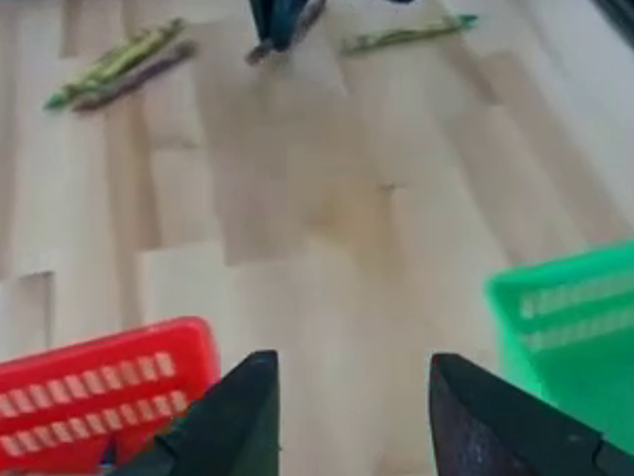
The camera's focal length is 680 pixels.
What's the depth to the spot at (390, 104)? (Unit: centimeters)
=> Approx. 41.3 centimeters
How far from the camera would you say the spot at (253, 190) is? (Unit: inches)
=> Approx. 14.7 inches
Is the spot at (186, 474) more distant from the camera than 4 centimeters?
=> Yes
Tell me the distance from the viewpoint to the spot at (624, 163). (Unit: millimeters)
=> Approx. 373 millimeters
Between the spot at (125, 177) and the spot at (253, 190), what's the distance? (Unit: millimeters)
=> Approx. 75 millimeters
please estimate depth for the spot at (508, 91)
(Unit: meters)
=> Approx. 0.415 meters
